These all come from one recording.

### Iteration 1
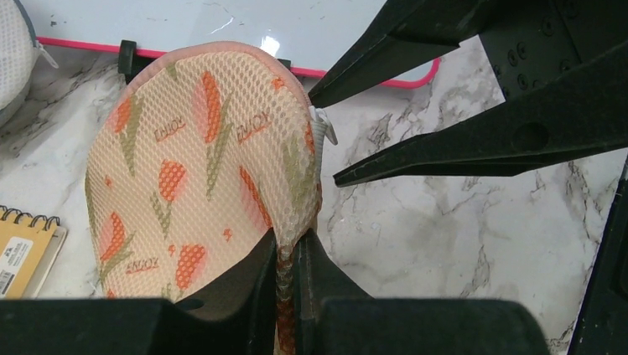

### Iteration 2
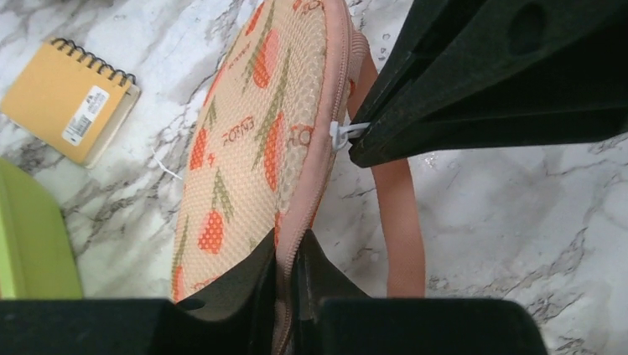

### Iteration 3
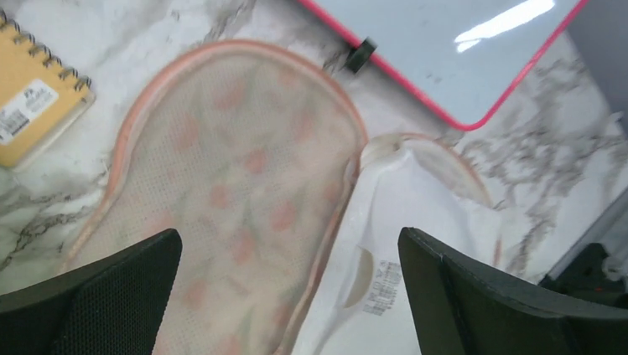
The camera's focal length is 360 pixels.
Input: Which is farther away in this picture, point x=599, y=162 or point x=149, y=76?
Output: point x=599, y=162
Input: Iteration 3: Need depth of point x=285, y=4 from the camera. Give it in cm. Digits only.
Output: 35.6
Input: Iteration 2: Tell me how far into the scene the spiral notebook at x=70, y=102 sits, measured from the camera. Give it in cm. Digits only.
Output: 29.7
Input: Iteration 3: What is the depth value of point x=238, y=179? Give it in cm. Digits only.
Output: 30.6
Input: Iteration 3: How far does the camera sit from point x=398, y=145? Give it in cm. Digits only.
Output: 33.9
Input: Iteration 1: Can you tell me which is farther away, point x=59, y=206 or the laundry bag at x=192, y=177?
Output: point x=59, y=206
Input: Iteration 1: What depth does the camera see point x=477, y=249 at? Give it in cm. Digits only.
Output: 29.5
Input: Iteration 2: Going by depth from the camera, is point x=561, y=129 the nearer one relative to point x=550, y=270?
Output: Yes.
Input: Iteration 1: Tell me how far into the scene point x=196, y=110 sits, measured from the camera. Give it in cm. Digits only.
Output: 16.5
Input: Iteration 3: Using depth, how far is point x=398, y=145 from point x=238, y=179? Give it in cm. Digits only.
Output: 14.9
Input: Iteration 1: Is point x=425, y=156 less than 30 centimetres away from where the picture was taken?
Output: Yes.
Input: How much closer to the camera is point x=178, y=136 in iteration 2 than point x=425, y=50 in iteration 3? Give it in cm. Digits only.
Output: 5.7
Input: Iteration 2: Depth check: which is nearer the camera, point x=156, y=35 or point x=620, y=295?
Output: point x=620, y=295
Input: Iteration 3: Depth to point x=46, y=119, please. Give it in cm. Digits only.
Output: 25.6
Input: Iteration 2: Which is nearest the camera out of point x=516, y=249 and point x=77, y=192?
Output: point x=516, y=249
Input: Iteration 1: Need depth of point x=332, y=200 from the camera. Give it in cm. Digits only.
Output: 31.2
